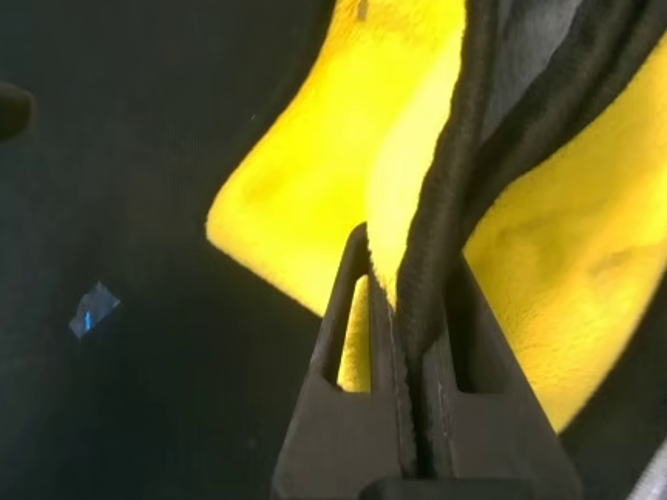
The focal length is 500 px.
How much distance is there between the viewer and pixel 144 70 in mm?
272

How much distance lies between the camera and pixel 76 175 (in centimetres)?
26.5

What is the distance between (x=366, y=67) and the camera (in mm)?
224

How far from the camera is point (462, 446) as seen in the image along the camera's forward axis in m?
0.08

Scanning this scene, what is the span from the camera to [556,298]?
6.63 inches

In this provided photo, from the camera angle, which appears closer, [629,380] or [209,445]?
[629,380]

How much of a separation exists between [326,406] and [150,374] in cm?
15.7

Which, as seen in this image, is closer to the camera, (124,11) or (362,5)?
(362,5)

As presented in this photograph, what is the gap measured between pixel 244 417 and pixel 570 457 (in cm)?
12.2

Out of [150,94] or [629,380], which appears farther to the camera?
[150,94]

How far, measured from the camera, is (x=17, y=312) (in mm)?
251

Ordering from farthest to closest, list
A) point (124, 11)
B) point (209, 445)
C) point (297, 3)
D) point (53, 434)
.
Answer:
point (124, 11) > point (297, 3) > point (53, 434) > point (209, 445)

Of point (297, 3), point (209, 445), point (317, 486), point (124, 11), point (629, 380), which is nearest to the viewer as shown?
point (317, 486)

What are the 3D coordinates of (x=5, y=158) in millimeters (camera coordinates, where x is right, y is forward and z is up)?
(-180, 283, 51)

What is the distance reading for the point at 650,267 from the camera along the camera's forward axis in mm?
163

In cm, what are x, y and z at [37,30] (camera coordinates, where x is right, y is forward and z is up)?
(-17.6, 30.6, 13.1)

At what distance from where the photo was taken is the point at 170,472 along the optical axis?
205 millimetres

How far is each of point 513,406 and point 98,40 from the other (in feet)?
0.98

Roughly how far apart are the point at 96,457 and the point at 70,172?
14.3cm

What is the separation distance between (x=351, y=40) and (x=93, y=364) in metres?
0.19

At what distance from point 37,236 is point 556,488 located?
266 millimetres

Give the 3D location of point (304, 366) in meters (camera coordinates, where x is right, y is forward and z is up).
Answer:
(-0.011, 0.201, -0.047)

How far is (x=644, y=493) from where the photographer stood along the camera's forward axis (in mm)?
154
